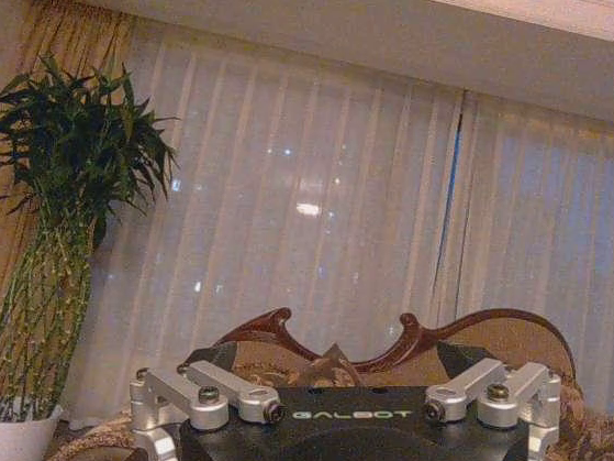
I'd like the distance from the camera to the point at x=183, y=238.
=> about 101 inches
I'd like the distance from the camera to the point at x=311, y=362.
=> about 65 inches
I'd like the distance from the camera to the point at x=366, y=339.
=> about 100 inches
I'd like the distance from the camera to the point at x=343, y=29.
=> about 87 inches
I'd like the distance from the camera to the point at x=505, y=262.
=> about 105 inches
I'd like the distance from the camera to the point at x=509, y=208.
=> about 107 inches
